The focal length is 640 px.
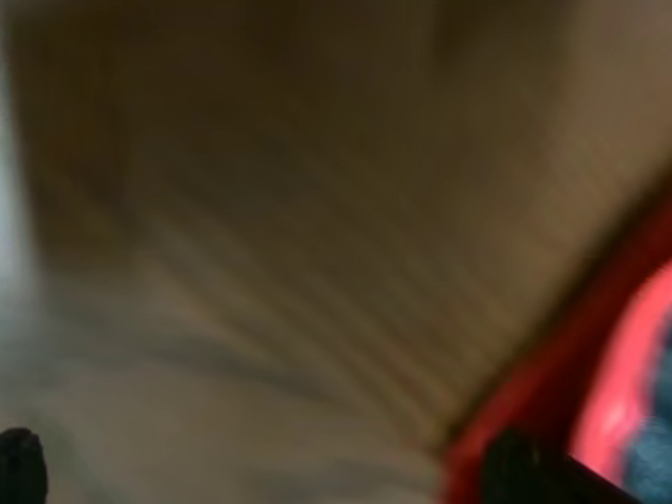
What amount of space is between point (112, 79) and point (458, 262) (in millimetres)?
101

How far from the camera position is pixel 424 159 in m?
0.159

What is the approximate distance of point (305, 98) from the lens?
14.1 cm

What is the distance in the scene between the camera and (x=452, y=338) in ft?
0.612

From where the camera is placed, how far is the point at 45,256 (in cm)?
13.2

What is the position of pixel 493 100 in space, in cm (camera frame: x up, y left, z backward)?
(3.7, -3.8, -15.9)

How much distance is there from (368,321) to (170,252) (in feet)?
0.189

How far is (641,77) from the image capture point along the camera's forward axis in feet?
0.571

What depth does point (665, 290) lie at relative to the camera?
0.185m

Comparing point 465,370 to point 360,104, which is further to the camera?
point 465,370

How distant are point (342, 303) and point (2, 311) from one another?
0.082m

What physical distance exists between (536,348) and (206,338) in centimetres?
10.3

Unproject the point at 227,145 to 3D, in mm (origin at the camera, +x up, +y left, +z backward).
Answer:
(23, 24, -138)

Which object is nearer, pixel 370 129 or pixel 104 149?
pixel 104 149

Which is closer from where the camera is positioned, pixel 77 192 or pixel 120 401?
pixel 77 192

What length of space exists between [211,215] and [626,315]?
0.123 m

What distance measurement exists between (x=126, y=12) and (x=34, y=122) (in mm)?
29

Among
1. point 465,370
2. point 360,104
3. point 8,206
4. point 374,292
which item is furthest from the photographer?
point 465,370

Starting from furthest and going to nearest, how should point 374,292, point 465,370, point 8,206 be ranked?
point 465,370, point 374,292, point 8,206

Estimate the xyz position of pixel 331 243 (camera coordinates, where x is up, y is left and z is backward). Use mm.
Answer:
(2, 2, -158)

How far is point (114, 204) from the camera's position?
13.3 cm

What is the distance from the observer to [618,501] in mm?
73

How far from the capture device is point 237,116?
0.136 m
